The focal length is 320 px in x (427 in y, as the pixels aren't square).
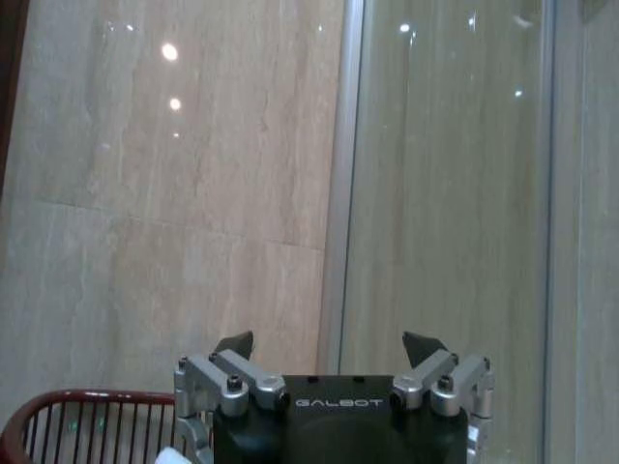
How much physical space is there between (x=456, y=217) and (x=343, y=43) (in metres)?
0.401

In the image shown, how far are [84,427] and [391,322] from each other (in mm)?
458

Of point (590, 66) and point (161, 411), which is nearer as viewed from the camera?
point (590, 66)

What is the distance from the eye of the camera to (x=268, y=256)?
575 mm

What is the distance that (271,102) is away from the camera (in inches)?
23.23

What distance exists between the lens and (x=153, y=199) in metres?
0.506

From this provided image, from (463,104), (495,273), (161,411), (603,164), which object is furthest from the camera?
(161,411)

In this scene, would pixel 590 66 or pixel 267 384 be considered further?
pixel 590 66

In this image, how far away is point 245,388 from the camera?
0.439 feet

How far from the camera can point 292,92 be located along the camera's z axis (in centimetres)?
60.8

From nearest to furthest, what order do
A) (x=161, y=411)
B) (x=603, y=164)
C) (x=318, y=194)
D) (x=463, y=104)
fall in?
(x=603, y=164) < (x=463, y=104) < (x=161, y=411) < (x=318, y=194)

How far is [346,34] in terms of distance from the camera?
640 mm

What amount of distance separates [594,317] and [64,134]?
0.653 m

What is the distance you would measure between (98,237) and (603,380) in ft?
1.981

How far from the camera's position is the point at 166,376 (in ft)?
1.649

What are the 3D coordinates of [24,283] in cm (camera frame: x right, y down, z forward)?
(-40.5, 4.8, 44.0)

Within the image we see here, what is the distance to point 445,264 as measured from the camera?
1.267 feet

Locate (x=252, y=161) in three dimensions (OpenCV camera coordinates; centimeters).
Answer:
(-11.0, -10.4, 57.1)

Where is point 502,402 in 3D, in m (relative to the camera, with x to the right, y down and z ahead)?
(0.181, 0.118, 0.303)

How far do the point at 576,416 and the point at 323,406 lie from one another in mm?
249

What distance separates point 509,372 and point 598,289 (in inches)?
3.54

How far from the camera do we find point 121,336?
481mm
